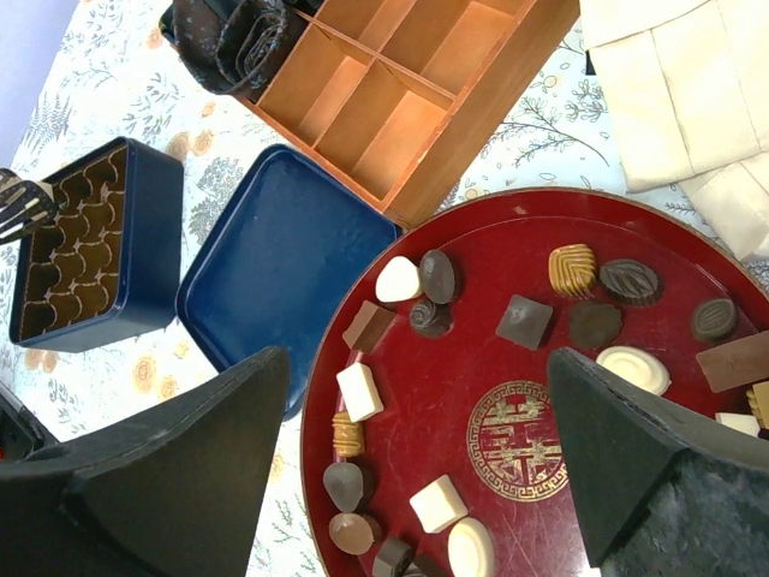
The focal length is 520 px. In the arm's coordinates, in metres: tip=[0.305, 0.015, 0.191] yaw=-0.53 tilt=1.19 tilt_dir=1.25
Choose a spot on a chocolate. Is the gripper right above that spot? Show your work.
Chocolate: pixel (633, 285)
Where the gripper would land: (567, 396)
Error right in the picture ≈ 0.045 m
Error up in the picture ≈ 0.058 m
Picture right, in the arm's axes = (cos(yaw), sin(yaw)) = (cos(-0.53), sin(-0.53)) = (0.863, -0.506)
Picture up, in the arm's axes = (-sin(yaw), cos(yaw)) = (0.506, 0.863)
Move = error right × picture right + error up × picture up = 0.045 × (0.863, -0.506) + 0.058 × (0.506, 0.863) = (0.068, 0.027) m
Target = tip + move = (0.305, 0.015) + (0.068, 0.027) = (0.373, 0.042) m
Length of the move = √(0.068² + 0.027²) = 0.073 m
Lined up (within 0.02 m)? 0.073 ≥ 0.02, so no
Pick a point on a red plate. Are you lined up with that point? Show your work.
Red plate: pixel (463, 426)
Where the gripper would land: (567, 396)
Error right in the picture ≈ -0.066 m
Error up in the picture ≈ -0.016 m
Picture right, in the arm's axes = (cos(yaw), sin(yaw)) = (cos(-0.53), sin(-0.53)) = (0.863, -0.506)
Picture up, in the arm's axes = (-sin(yaw), cos(yaw)) = (0.506, 0.863)
Move = error right × picture right + error up × picture up = -0.066 × (0.863, -0.506) + (-0.016) × (0.506, 0.863) = (-0.065, 0.020) m
Target = tip + move = (0.305, 0.015) + (-0.065, 0.020) = (0.240, 0.035) m
Length of the move = √((-0.065)² + 0.020²) = 0.068 m
Lined up (within 0.02 m)? 0.068 ≥ 0.02, so no
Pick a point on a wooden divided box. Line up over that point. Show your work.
Wooden divided box: pixel (406, 72)
Where the gripper would land: (567, 396)
Error right in the picture ≈ -0.081 m
Error up in the picture ≈ 0.219 m
Picture right, in the arm's axes = (cos(yaw), sin(yaw)) = (cos(-0.53), sin(-0.53)) = (0.863, -0.506)
Picture up, in the arm's axes = (-sin(yaw), cos(yaw)) = (0.506, 0.863)
Move = error right × picture right + error up × picture up = -0.081 × (0.863, -0.506) + 0.219 × (0.506, 0.863) = (0.041, 0.230) m
Target = tip + move = (0.305, 0.015) + (0.041, 0.230) = (0.346, 0.245) m
Length of the move = √(0.041² + 0.230²) = 0.234 m
Lined up before moving (within 0.02 m)? 0.234 ≥ 0.02, so no
